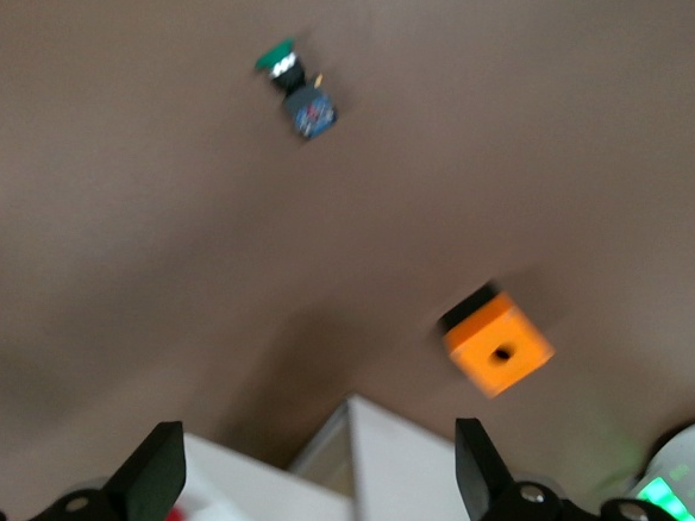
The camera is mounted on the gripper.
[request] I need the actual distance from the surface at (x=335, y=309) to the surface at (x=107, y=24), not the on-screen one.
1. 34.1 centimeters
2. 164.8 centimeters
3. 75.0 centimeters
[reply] 1. 34.1 centimeters
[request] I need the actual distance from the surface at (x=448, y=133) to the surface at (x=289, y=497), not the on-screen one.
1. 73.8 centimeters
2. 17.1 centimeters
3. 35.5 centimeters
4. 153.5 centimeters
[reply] 3. 35.5 centimeters
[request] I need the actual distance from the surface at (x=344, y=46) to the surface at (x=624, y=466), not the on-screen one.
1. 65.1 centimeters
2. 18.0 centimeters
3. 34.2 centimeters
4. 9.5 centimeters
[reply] 1. 65.1 centimeters
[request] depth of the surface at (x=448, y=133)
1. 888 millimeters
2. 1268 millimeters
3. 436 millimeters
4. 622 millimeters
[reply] 3. 436 millimeters
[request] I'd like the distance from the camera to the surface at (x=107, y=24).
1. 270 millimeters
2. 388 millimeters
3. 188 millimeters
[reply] 2. 388 millimeters
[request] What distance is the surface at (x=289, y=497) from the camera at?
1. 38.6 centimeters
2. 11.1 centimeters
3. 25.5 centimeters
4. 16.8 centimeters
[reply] 1. 38.6 centimeters
